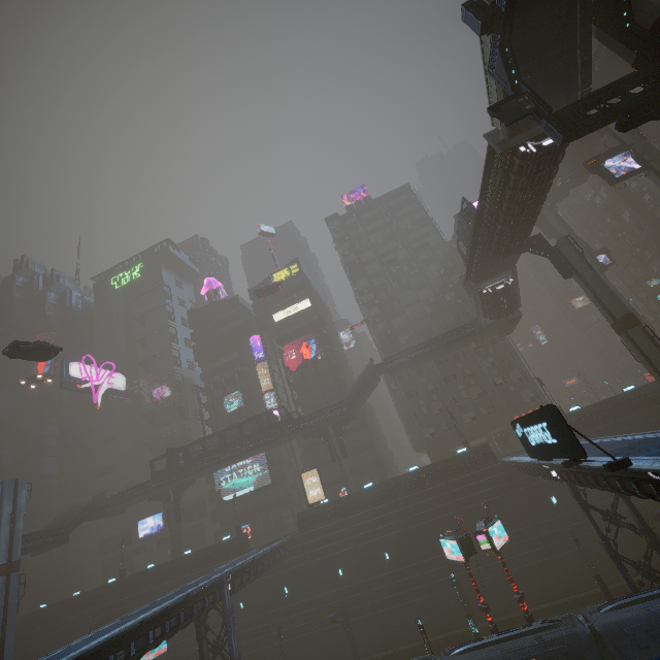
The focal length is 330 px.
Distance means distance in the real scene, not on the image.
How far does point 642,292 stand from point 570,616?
58844mm

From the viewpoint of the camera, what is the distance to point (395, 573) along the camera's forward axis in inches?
1350

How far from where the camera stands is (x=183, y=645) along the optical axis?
37719mm

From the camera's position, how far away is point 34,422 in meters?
75.9

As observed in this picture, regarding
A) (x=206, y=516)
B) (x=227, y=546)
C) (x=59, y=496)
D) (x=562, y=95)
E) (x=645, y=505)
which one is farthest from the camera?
(x=59, y=496)

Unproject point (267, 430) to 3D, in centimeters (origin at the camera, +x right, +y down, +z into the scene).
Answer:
(-840, 1353, 4441)

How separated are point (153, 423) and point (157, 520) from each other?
18.1 m

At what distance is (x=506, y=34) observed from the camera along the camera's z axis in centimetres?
1558

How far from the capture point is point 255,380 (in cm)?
6475

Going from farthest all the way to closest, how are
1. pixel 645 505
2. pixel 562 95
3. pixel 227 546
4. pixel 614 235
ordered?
pixel 614 235
pixel 227 546
pixel 645 505
pixel 562 95

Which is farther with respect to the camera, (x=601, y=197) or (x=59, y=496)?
(x=59, y=496)

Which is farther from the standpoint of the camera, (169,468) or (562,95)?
(169,468)

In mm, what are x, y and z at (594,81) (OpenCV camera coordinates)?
(26502, -24849, 33062)

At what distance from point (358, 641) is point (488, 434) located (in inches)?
1124

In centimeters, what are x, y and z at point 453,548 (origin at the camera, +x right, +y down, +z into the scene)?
(879, 1556, 2355)

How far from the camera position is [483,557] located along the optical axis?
107ft

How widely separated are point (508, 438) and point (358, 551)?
25.3 meters

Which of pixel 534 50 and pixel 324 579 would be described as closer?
pixel 534 50

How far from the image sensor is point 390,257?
199 feet

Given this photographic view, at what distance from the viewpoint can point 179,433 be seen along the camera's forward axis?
65.4m

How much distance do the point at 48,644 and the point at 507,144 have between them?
7282 cm

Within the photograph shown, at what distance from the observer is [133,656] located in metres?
18.6

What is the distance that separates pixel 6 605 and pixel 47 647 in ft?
60.1
